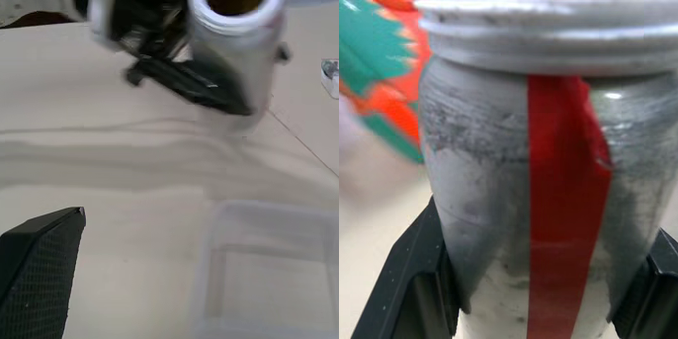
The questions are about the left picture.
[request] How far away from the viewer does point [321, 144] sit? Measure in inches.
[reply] About 17.7 in.
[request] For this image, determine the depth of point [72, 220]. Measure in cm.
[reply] About 9.5 cm.
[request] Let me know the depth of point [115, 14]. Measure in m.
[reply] About 0.234 m.
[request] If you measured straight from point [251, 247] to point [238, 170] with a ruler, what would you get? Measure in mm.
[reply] About 107 mm.
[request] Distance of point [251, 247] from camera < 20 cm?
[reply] No.
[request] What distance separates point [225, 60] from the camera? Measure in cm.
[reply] About 21.8 cm.
